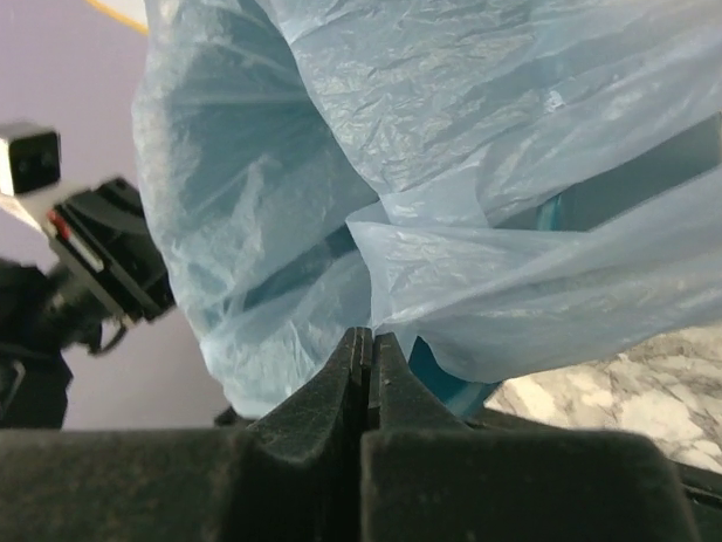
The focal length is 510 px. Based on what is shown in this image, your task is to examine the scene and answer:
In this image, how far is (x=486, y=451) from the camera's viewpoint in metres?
0.032

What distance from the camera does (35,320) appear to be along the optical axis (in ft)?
1.272

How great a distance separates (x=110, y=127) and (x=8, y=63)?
0.437 feet

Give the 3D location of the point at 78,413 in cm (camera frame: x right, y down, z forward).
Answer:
(-40.8, 20.7, 75.7)

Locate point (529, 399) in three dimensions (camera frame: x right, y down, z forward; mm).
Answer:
(154, 117, 452)

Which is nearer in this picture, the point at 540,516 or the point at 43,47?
the point at 540,516

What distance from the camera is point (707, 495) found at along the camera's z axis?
0.346 m

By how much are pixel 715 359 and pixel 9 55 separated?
2.783 ft

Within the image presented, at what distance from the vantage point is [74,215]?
13.56 inches

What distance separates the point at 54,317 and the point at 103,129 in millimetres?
460

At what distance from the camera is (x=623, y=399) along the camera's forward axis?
1.267 ft

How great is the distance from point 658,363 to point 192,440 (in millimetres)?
406

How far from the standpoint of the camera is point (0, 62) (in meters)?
0.671

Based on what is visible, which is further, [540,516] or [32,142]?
[32,142]

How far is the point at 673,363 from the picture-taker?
1.164 ft

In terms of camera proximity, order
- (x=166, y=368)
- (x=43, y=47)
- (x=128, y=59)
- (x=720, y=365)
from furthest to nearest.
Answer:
(x=166, y=368), (x=128, y=59), (x=43, y=47), (x=720, y=365)

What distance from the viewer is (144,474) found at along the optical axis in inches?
1.29
